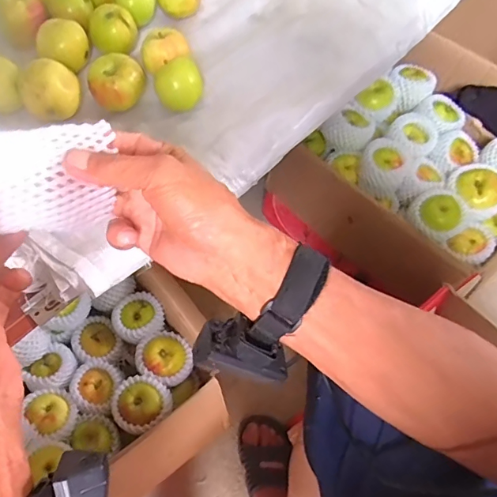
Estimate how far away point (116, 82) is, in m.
0.532
